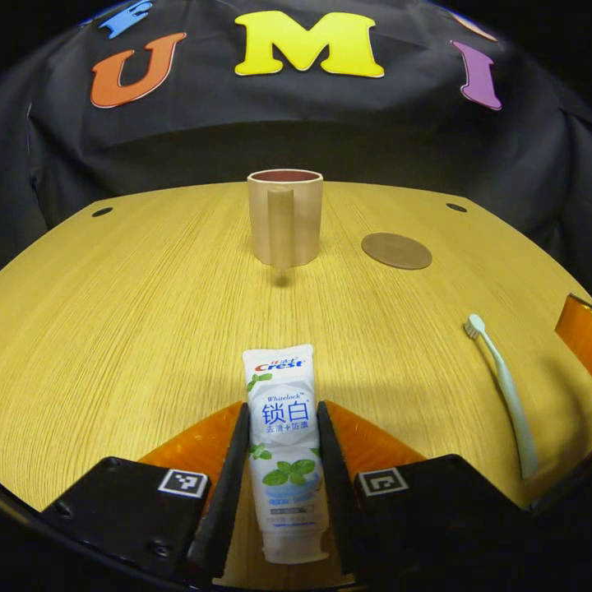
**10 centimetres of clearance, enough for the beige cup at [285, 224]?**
yes

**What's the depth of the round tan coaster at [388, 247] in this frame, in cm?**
roughly 28.9 centimetres

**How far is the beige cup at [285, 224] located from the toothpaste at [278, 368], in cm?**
roughly 12.5 centimetres

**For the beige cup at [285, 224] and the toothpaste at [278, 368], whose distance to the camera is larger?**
the beige cup

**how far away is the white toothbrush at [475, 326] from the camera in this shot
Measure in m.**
roughly 0.175 metres

